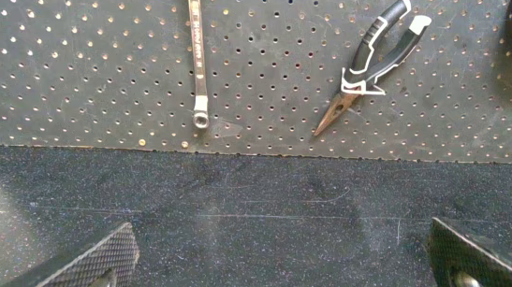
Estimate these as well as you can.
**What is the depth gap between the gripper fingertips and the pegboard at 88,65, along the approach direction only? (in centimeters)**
25.0cm

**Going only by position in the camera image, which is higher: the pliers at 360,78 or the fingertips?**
the pliers at 360,78

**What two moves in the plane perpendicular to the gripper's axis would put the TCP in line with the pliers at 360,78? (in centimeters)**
right by 8.6cm, down by 2.4cm

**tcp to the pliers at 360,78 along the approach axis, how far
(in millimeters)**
251mm

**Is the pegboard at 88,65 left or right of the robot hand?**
left

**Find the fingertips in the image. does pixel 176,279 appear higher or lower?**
lower

